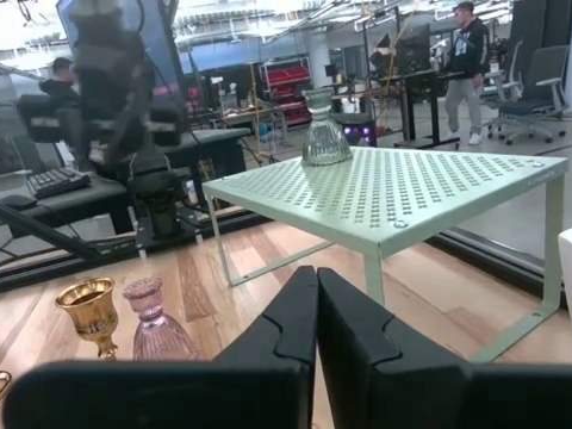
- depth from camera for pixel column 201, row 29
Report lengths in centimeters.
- about 432.0cm
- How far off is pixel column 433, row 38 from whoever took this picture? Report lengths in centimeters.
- about 418.3cm
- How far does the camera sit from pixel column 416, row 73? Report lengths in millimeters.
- about 4248mm
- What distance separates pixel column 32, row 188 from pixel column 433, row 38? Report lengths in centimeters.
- about 426.8cm
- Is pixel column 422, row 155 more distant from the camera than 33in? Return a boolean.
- false
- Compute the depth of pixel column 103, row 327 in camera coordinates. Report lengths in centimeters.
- about 22.6cm
